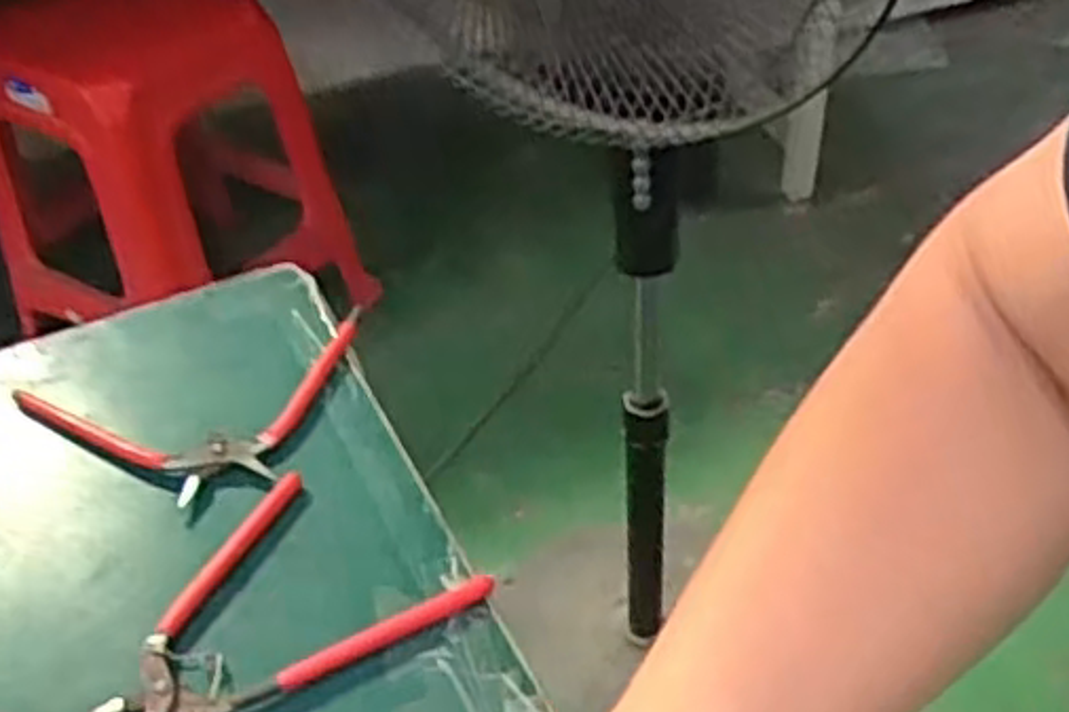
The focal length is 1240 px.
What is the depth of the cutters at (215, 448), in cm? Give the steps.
Edges: (12, 398), (362, 313)
True size ≈ 17.5 cm
Size in the image = √((362 − 12)² + (398 − 313)²) = 360 px
Depth = focal length × true size ÷ size in the image = 1240 × 17.5 ÷ 360 = 60.3 cm
